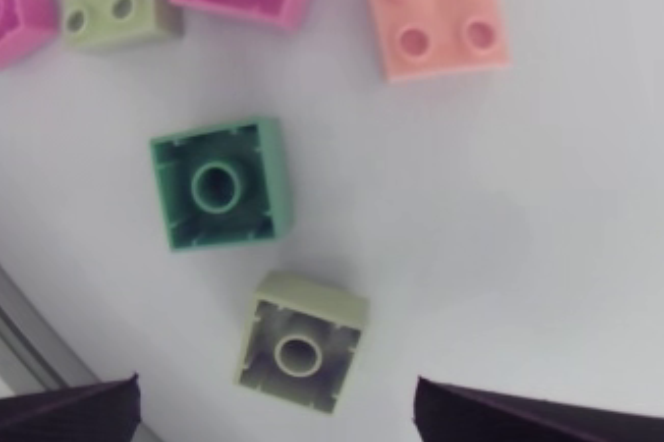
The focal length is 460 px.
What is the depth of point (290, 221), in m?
0.127
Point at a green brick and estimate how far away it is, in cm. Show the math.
Pixel: (223, 166)
Endpoints: (213, 127), (235, 244)
Apparent size = √((235 - 213)² + (244 - 127)²) = 119 px
Real size ≈ 3.1 cm
Depth = focal length · real size / apparent size = 460 · 3.1 / 119 = 12.0 cm
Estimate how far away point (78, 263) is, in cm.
16.1
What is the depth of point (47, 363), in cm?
16.5
